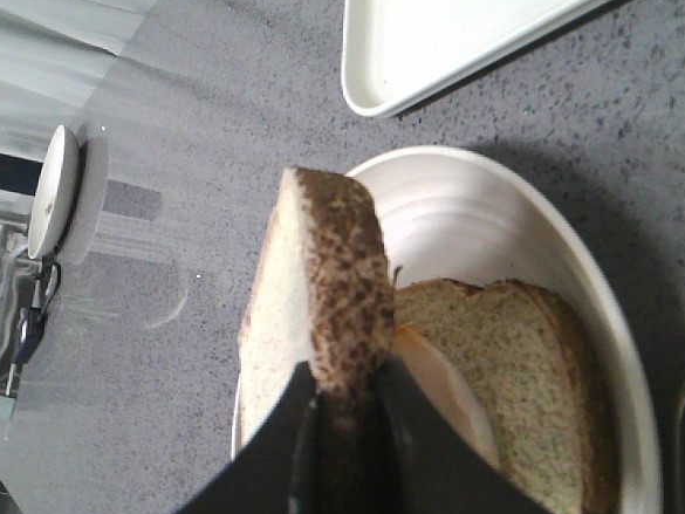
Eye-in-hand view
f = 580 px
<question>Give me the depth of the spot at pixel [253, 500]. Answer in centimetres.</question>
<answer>6.8 centimetres</answer>
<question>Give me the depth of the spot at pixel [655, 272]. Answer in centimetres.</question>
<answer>15.6 centimetres</answer>
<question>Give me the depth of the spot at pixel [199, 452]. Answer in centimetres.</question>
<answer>34.9 centimetres</answer>
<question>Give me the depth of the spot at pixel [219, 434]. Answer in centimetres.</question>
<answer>33.2 centimetres</answer>
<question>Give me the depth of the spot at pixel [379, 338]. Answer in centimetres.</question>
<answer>9.9 centimetres</answer>
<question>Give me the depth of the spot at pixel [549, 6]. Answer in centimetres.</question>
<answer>20.0 centimetres</answer>
